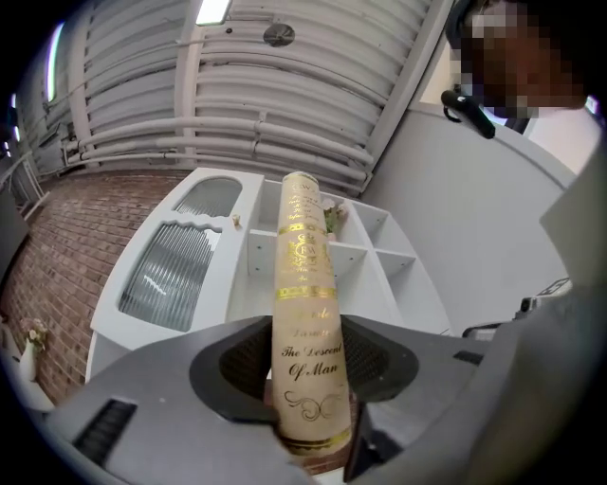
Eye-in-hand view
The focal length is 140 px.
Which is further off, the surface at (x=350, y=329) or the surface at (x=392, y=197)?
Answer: the surface at (x=392, y=197)
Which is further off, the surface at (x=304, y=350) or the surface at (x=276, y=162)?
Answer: the surface at (x=276, y=162)
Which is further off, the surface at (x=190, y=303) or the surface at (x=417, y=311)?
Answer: the surface at (x=417, y=311)
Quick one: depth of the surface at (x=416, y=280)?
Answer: around 541 millimetres
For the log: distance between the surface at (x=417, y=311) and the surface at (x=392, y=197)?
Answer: around 1038 millimetres
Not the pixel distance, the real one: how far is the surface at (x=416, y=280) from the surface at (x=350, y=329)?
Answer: around 667 millimetres
